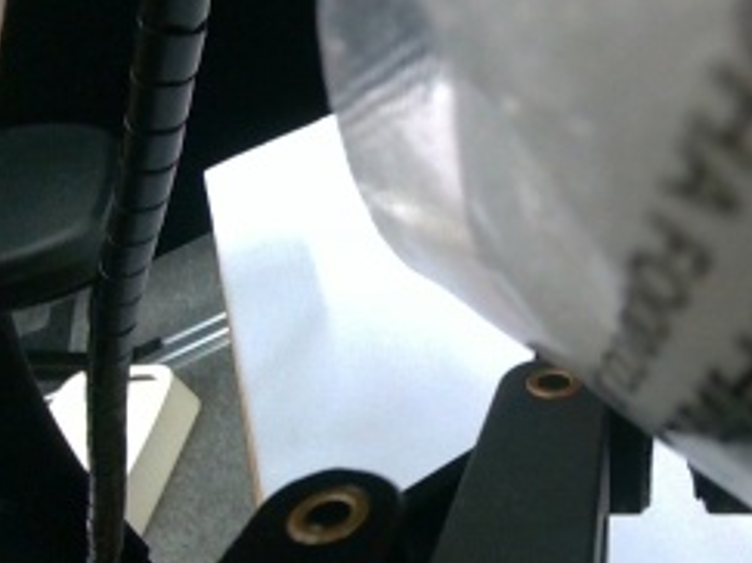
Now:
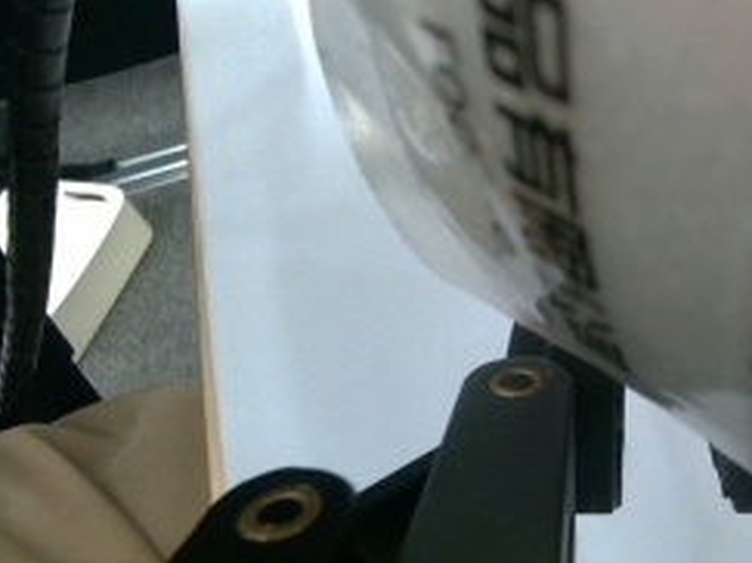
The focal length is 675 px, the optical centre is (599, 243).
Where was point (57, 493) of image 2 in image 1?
out of view
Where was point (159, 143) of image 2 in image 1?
[199, 316]
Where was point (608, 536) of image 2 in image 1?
out of view
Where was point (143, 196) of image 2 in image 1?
[189, 369]
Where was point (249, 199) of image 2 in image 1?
[293, 423]
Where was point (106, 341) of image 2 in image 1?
[165, 516]
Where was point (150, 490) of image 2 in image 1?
out of view
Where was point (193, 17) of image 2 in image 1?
[234, 266]
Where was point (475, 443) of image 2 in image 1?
on the gripper
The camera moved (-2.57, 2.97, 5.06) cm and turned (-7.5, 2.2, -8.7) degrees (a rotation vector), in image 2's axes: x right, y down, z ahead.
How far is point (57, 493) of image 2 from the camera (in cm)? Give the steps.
Same point in image 1: out of view, so can't triangulate
Estimated depth ≈ 19.4 cm
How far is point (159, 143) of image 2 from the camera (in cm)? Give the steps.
Same point in image 1: (199, 316)
Lens distortion: small
Without the rotation = (199, 316) rotated by (7.5, -2.2, 8.7) degrees = (163, 164)
Parallax in y = 164 - 143 = 21 px
Pixels from centre = 164 - 243 = -79 px
Depth = (focal length * move down - pixels from centre * move ahead) / parallax = (675 * 2.97 - (-79) * 5.06) / 21 = (2004.75 - (-399.74)) / 21 = 2404.49 / 21 = 114.5 cm
